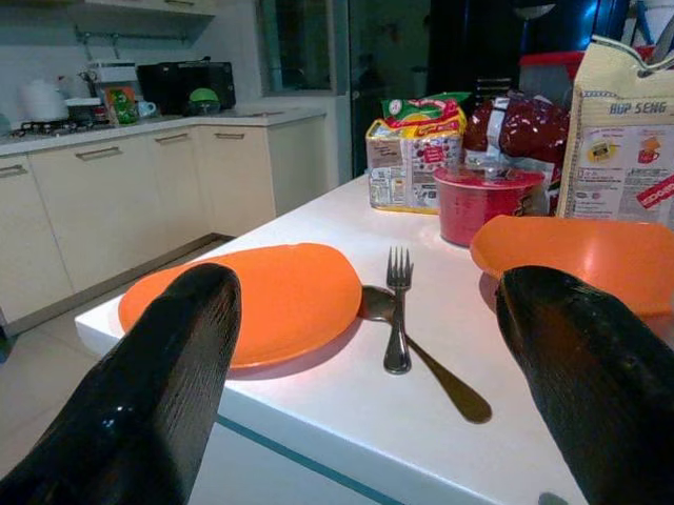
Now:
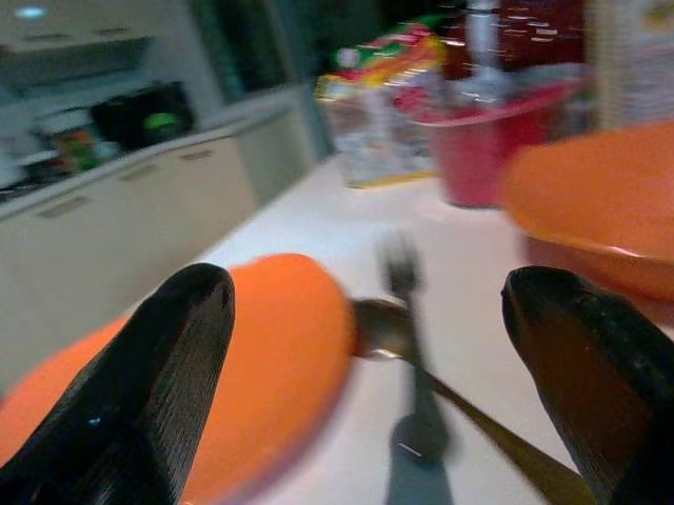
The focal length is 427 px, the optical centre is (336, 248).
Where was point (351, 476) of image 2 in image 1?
[350, 370]
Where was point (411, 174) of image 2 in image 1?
[420, 209]
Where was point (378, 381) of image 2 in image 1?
[370, 331]
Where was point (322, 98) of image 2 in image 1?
[368, 136]
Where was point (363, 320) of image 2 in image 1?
[366, 297]
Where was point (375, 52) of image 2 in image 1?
[415, 107]
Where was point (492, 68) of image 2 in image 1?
[497, 150]
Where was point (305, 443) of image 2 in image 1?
[326, 352]
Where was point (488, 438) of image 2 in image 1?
[427, 367]
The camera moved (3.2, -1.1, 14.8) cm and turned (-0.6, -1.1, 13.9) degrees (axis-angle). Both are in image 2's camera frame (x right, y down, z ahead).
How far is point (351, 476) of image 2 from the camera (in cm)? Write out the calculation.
Match in image 1: (350, 370)
Lens distortion: small
Without the rotation = (350, 370) rotated by (0.6, 1.1, -13.9) degrees = (386, 357)
Shift in y = 357 - 476 = -119 px
Pixels from centre = 357 - 248 = 109 px
Depth = (focal length · move down - pixels from centre · move ahead) / shift = (427 · (-1.1) - 109 · 14.8) / (-119) = (-469.7 - 1613.2) / (-119) = -2082.9 / (-119) = 17.5 cm
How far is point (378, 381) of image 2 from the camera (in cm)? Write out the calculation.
Match in image 1: (370, 331)
Lens distortion: small
Without the rotation = (370, 331) rotated by (0.6, 1.1, -13.9) degrees = (397, 315)
Shift in y = 315 - 381 = -66 px
Pixels from centre = 315 - 248 = 67 px
Depth = (focal length · move down - pixels from centre · move ahead) / shift = (427 · (-1.1) - 67 · 14.8) / (-66) = (-469.7 - 991.6) / (-66) = -1461.3 / (-66) = 22.1 cm
